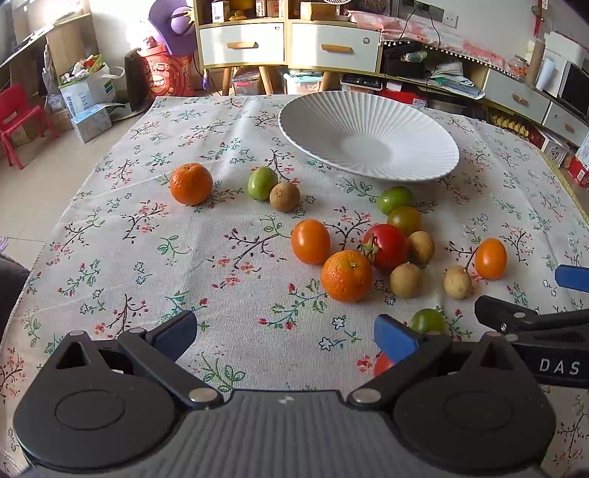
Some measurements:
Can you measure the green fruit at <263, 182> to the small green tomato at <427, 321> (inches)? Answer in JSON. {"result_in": 7.0}
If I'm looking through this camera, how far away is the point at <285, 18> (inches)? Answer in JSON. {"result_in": 33.2}
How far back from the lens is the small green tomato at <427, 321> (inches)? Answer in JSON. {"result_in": 6.4}
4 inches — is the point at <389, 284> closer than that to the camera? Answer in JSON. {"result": false}
